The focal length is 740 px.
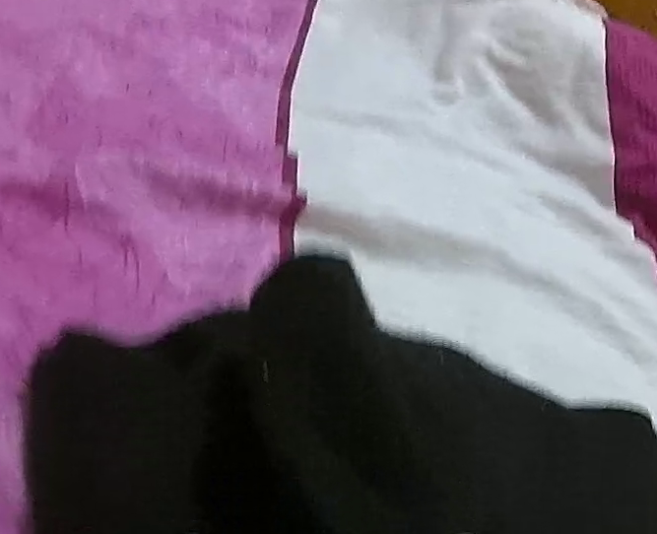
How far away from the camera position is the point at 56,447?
19.9 centimetres

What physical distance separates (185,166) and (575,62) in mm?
429

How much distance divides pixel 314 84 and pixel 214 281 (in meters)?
0.30

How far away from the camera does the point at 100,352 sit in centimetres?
22.3

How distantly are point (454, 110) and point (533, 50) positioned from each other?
0.11 meters

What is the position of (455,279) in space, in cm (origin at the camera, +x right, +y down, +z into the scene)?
(7.2, 0.6, 41.5)

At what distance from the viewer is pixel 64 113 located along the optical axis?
40.0cm

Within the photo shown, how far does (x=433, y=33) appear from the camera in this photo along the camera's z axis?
68.2 cm

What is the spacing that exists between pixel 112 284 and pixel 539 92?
1.561ft

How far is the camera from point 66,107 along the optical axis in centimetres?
40.8

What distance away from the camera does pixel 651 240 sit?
574mm

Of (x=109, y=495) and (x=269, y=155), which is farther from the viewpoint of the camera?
(x=269, y=155)

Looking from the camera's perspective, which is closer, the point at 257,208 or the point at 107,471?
the point at 107,471

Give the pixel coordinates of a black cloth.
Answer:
(345, 454)

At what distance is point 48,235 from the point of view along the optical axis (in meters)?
0.31

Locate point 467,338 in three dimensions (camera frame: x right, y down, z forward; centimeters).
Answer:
(7.1, 3.6, 37.1)

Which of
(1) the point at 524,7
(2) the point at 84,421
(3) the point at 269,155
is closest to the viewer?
(2) the point at 84,421

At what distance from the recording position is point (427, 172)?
1.659 feet
